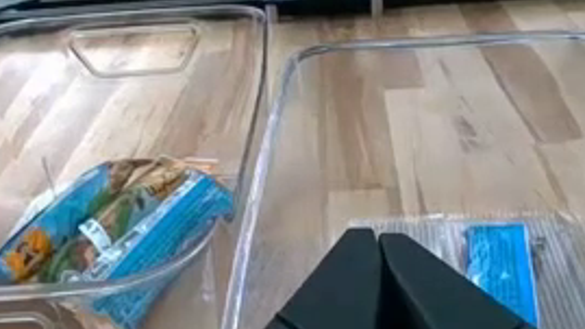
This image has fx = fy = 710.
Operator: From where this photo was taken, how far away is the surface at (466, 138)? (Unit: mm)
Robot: Close to 474 mm.
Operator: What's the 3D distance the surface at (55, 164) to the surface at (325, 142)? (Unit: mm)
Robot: Just about 188 mm.
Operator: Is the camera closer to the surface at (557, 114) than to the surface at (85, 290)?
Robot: Nope
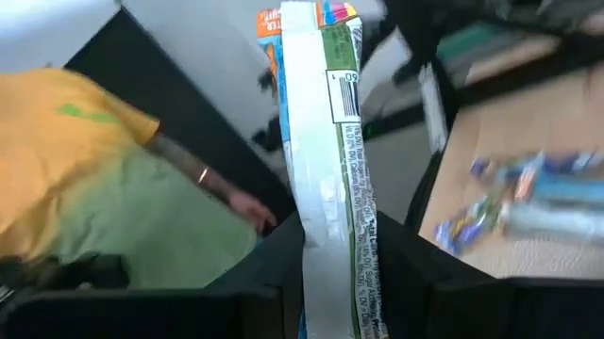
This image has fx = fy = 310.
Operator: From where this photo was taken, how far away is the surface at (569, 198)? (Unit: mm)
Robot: Close to 305 mm.
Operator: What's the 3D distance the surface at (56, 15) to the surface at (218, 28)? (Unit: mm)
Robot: Just about 819 mm.
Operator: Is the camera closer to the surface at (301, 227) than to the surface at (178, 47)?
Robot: Yep
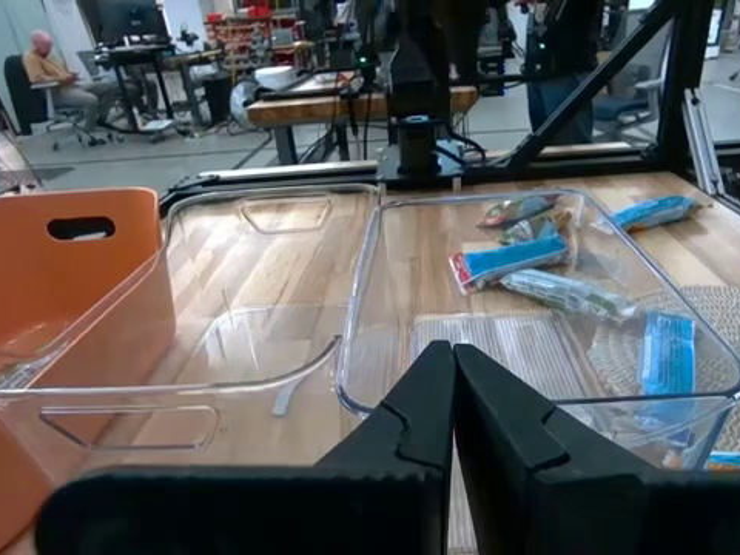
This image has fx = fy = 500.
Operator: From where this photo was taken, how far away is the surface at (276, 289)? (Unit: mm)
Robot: Close to 501 mm.
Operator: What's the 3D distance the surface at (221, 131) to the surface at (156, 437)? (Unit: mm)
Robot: Just about 3224 mm.
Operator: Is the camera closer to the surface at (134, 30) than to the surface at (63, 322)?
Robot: Nope
